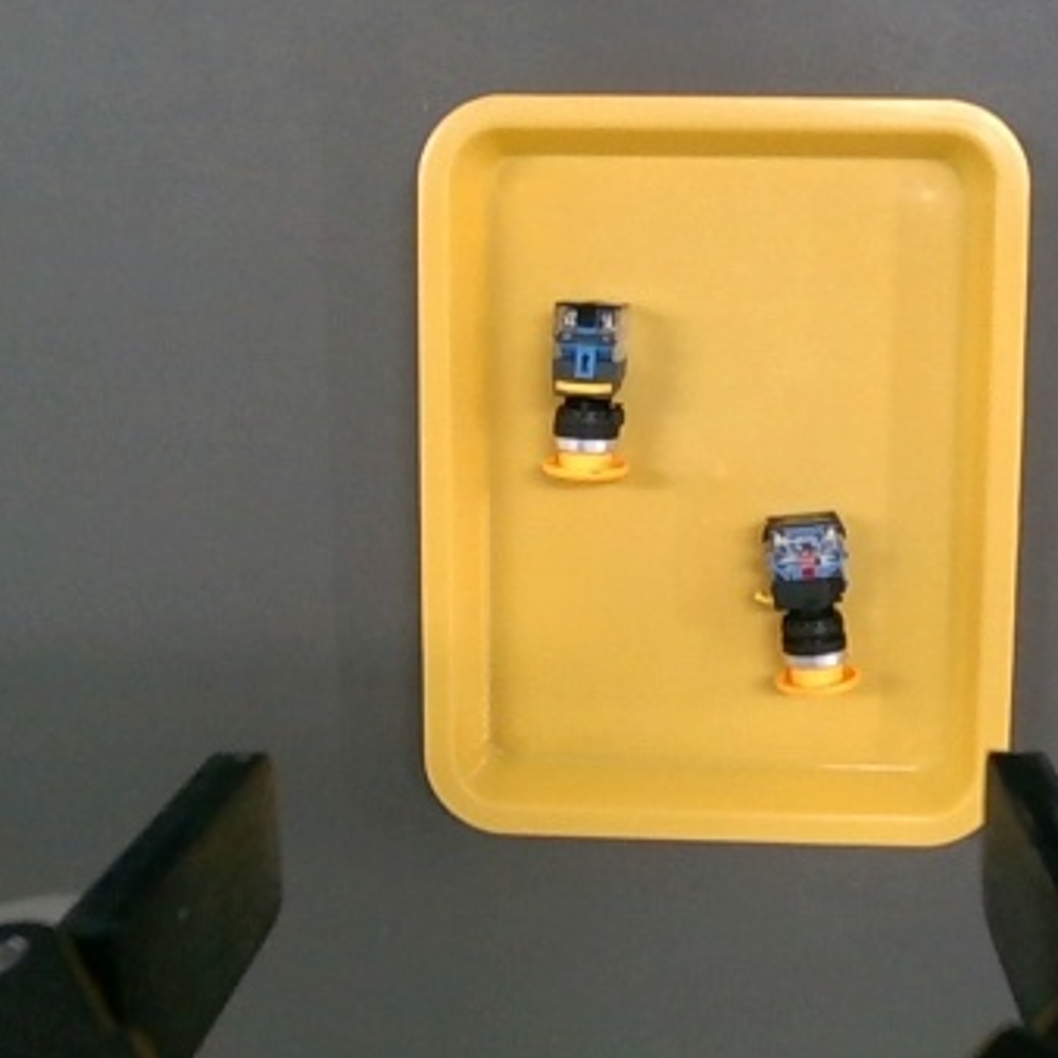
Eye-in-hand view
**Does the yellow tray seen at 813,257 have a width below 4.3in?
1) No 2) Yes**
1

**Assuming the camera doesn't move, which way should the yellow tray seen at 813,257 be pushed sideways so it sits in the horizontal centre of the image?
1) right 2) left**
2

